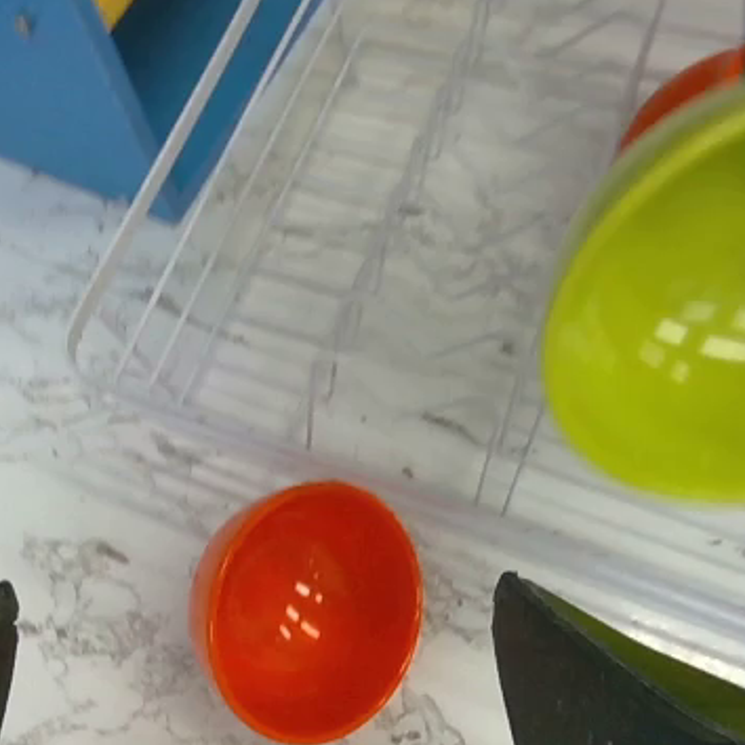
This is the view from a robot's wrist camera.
Input: Tell me: right or left, which direction moves the gripper toward the yellow-green bowl at (735, 327)?
Output: right
Input: hey, quick one: if someone slid the dish rack at (337, 316) over to the yellow-green bowl at (735, 327), would it be getting closer to the camera or farther from it?
Output: closer
Input: Taking the dish rack at (337, 316) as the fixed target, in which direction, right or left, must the yellow-green bowl at (735, 327) travel within the frame?
Output: left
